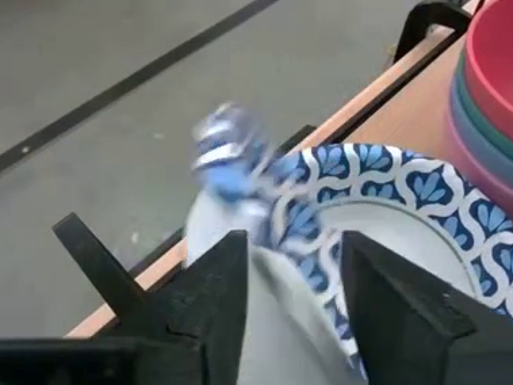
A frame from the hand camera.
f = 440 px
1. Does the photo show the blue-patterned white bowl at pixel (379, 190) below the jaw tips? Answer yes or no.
No.
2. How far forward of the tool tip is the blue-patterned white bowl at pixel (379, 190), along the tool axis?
Around 178 millimetres.
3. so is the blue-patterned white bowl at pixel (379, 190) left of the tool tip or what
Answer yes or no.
No.
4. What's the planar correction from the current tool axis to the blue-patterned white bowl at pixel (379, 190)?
Right 73 millimetres; down 57 millimetres.
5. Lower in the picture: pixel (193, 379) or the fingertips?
Pixel (193, 379).
